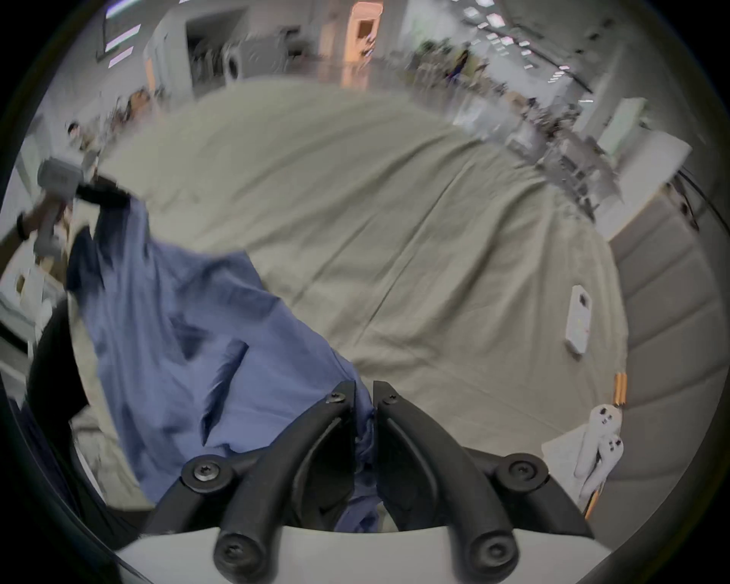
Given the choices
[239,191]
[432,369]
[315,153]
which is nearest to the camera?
[432,369]

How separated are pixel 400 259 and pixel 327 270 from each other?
3.37 inches

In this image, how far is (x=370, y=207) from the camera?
0.28 m

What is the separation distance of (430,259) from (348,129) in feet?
1.19

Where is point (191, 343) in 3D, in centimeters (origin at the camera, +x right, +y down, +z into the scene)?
(-17.0, 5.0, 16.3)

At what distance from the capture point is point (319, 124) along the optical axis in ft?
1.28

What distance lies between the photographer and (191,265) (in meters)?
0.18

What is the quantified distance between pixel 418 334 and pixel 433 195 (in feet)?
0.75

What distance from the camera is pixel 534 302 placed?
10.01 inches

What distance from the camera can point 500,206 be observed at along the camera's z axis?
33.8cm

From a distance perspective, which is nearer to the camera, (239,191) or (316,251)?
(316,251)

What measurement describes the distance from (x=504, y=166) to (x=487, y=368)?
1.761 feet

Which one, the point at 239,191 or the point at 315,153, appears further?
the point at 315,153

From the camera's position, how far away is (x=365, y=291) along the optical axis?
229 mm

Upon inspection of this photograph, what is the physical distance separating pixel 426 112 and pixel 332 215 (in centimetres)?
61.9

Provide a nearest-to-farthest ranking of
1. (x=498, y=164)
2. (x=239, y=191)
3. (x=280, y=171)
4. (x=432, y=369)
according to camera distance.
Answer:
1. (x=432, y=369)
2. (x=239, y=191)
3. (x=280, y=171)
4. (x=498, y=164)

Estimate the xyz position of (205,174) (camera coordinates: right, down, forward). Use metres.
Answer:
(-0.291, -0.214, 0.283)

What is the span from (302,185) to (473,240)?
0.871 ft

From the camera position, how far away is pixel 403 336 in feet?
0.70

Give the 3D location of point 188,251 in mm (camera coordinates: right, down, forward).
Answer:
(-228, -52, 215)

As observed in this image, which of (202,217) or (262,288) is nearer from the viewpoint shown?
(262,288)

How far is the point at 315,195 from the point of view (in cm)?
28.0

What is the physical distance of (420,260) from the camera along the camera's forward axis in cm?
25.5
